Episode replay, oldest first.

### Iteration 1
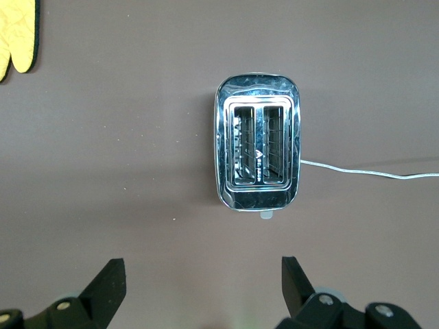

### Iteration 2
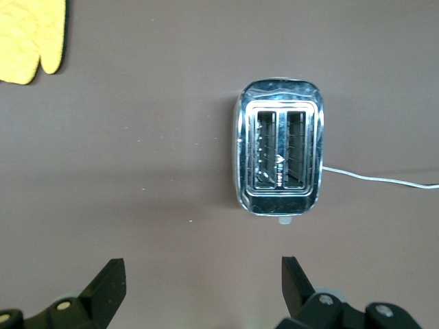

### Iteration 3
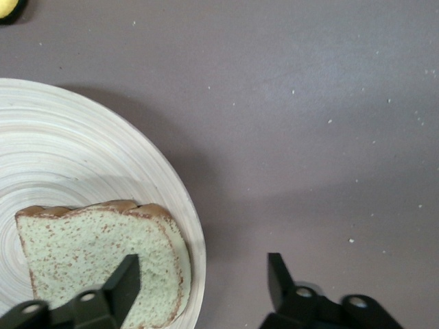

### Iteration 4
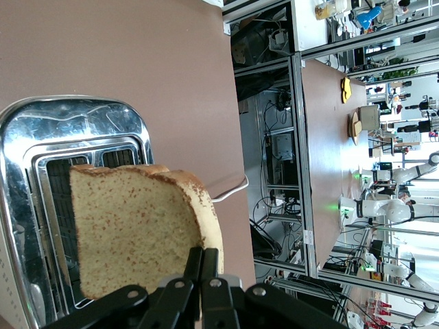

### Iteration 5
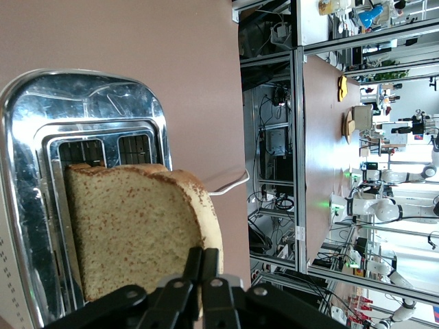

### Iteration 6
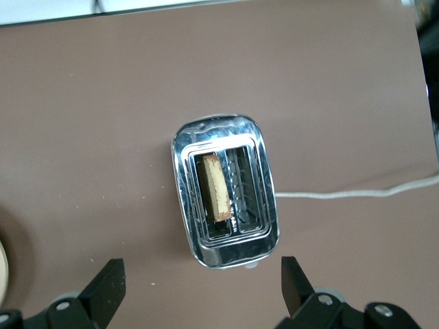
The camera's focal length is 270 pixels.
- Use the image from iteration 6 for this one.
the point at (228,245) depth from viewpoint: 429 millimeters.
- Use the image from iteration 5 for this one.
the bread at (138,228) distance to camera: 177 millimeters.
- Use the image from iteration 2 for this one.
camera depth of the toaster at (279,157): 479 millimeters.
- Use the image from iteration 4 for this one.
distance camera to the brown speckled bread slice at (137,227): 180 millimeters.
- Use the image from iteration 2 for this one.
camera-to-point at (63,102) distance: 637 millimeters.
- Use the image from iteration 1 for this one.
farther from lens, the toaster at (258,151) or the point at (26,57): The point at (26,57).
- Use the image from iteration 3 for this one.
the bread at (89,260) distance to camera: 215 millimeters.
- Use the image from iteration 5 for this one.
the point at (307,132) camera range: 1360 millimeters.
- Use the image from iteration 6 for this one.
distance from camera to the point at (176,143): 418 millimeters.
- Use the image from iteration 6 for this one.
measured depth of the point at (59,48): 564 millimeters.
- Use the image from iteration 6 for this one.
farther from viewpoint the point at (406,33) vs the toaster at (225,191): The point at (406,33).
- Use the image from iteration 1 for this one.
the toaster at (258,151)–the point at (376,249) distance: 487 millimeters.
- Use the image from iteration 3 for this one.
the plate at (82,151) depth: 218 millimeters.
